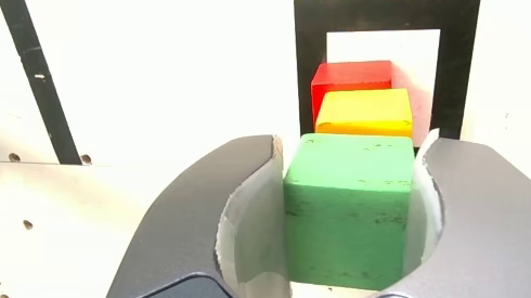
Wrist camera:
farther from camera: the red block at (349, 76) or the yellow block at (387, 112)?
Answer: red block
